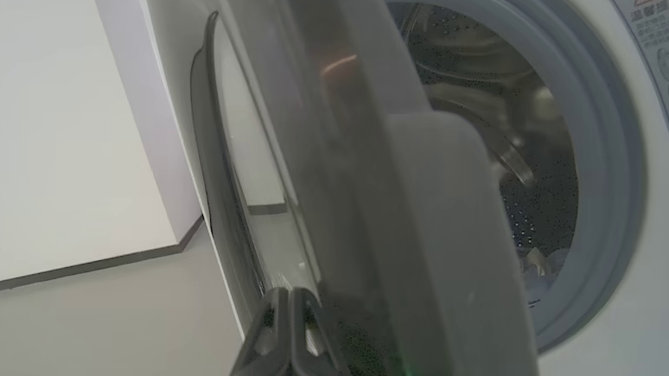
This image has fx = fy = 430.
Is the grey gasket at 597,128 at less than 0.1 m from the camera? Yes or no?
no
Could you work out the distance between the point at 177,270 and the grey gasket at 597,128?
Taking depth into account, the point at 177,270 and the grey gasket at 597,128 are 1.66 m apart.
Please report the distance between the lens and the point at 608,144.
The depth of the point at 608,144 is 0.27 m.
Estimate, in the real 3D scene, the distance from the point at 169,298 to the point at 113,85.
The real-world distance between the point at 169,298 and the point at 113,85 is approximately 0.89 m.
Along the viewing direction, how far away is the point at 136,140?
The point at 136,140 has a depth from the camera of 1.75 m.
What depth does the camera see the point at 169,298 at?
The estimated depth of the point at 169,298 from the camera is 1.43 m.
